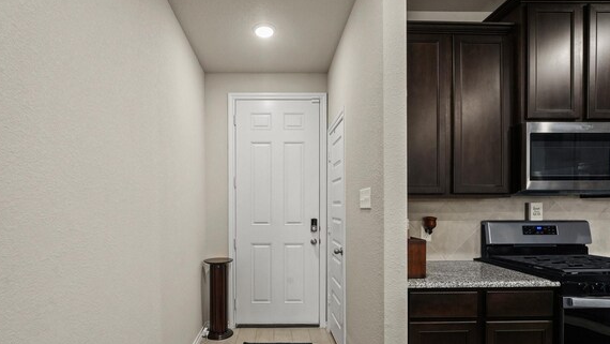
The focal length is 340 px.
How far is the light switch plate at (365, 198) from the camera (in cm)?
207.4
